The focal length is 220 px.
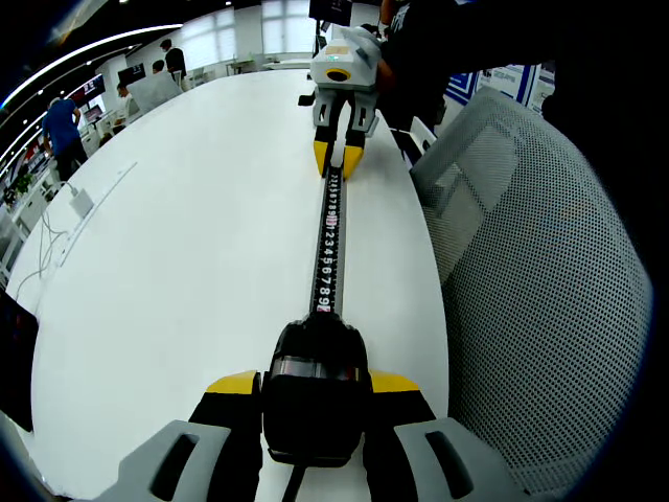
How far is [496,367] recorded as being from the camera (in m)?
0.131

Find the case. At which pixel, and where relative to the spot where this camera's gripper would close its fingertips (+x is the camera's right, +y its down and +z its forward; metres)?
[314, 390], offset (-0.007, -0.009, -0.039)

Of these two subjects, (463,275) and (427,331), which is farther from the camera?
(463,275)

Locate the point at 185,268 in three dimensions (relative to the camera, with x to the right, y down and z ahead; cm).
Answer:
(-13.9, 0.5, 19.7)

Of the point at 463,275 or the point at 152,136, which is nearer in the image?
the point at 463,275

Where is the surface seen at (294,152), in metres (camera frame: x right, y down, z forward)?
(-0.045, -0.178, 0.324)

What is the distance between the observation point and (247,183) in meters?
0.274

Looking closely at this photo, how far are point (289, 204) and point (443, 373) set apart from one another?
237 millimetres

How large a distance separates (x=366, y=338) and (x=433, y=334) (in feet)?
0.204

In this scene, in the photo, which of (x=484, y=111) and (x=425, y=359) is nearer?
(x=425, y=359)

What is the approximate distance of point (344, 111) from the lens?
18.24 inches

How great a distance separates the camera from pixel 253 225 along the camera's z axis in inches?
9.11

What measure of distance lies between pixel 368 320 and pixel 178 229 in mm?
234

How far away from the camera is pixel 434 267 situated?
21.2 cm

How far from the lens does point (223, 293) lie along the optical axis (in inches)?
7.29

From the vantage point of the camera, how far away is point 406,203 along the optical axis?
0.871 ft

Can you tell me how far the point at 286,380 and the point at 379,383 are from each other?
1.63 inches

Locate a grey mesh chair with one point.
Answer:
[544,273]

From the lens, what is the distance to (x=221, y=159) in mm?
314

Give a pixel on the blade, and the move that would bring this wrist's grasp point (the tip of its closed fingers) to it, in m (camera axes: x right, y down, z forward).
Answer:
(329,235), offset (0.004, -0.086, 0.104)
